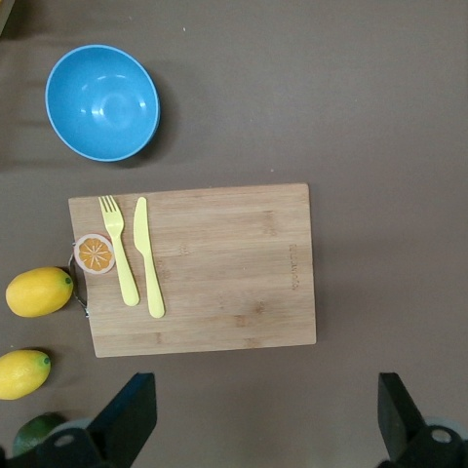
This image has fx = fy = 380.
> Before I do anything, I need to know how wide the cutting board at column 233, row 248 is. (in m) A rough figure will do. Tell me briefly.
The cutting board at column 233, row 248: about 0.32 metres.
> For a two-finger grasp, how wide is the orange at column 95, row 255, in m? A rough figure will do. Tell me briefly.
0.06 metres wide.
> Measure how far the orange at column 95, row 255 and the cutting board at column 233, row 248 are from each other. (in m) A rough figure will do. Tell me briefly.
Roughly 0.19 metres in a straight line.
